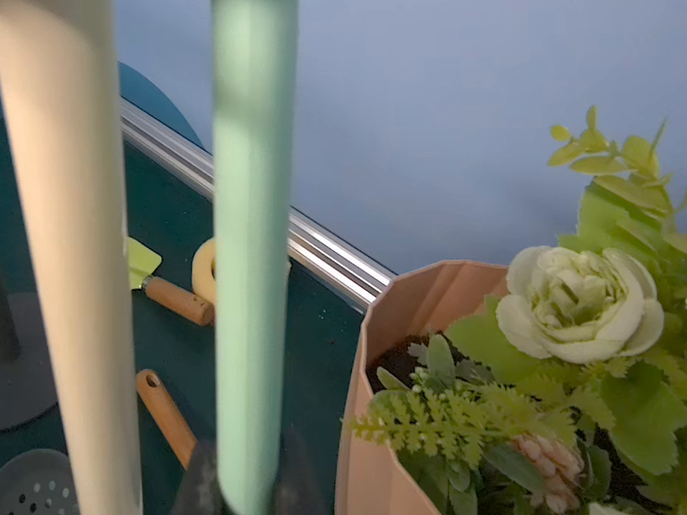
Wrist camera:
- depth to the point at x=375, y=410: 11 inches
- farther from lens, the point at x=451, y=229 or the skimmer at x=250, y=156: The point at x=451, y=229
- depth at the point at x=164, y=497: 15 inches
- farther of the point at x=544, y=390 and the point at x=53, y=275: The point at x=544, y=390
